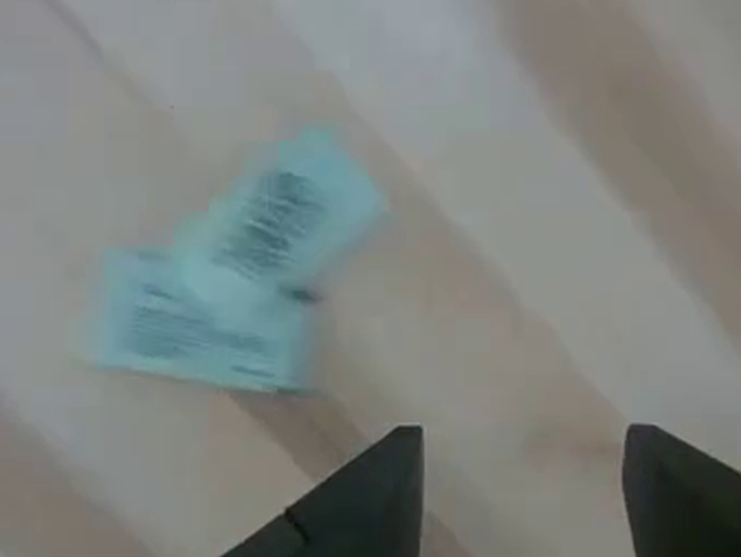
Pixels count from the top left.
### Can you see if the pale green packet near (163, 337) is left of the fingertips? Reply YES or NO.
YES.

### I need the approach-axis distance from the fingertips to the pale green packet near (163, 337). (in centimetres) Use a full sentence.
The remaining forward travel before the fingers are even with the pale green packet near (163, 337) is 11.1 centimetres.

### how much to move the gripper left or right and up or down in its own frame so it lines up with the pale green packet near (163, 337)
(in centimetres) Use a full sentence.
In the gripper frame, pointing the fingers straight at the pale green packet near (163, 337) calls for a shift of 10.2 centimetres left and 2.4 centimetres down.

